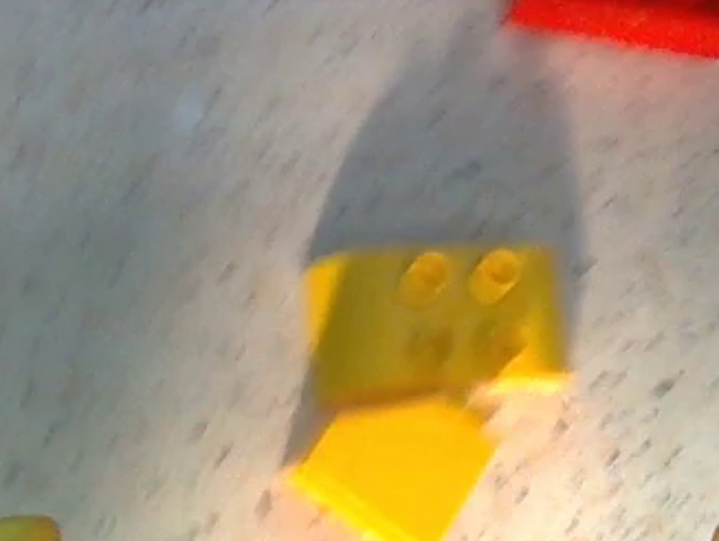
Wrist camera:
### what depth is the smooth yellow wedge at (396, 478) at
approximately 16.7 cm

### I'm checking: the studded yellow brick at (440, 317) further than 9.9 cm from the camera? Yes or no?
yes

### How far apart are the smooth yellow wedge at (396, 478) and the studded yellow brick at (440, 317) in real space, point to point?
approximately 3.8 cm

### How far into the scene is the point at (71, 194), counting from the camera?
approximately 19.9 cm

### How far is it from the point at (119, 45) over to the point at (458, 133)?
approximately 8.8 cm

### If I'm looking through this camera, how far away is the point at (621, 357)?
approximately 21.7 cm

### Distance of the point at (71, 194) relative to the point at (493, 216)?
approximately 10.3 cm

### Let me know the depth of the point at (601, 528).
approximately 20.5 cm

